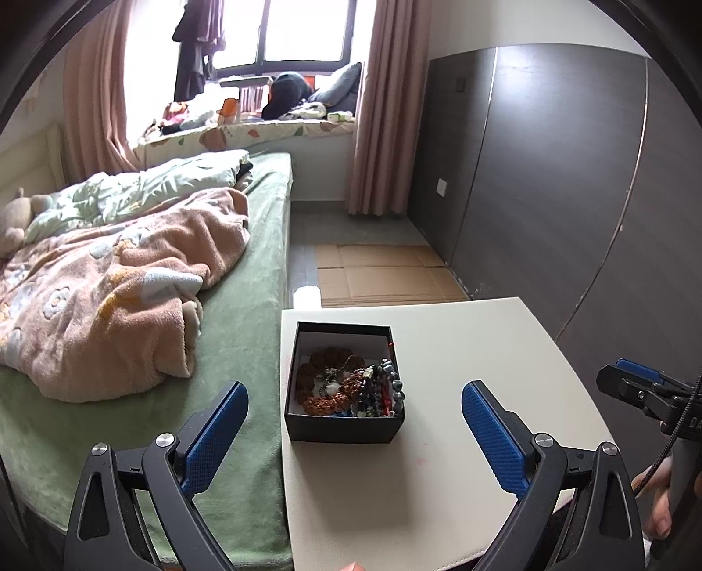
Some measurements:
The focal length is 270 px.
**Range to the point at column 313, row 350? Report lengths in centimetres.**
30.6 centimetres from the camera.

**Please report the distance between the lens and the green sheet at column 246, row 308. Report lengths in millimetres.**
That's 379 millimetres.

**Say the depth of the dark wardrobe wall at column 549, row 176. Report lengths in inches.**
Roughly 24.7 inches.

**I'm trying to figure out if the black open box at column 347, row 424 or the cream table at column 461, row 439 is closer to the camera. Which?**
The black open box, by the look of it.

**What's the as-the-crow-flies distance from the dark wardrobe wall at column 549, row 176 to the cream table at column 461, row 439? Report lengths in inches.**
Looks like 33.4 inches.

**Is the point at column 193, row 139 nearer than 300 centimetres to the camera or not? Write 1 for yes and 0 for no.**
1

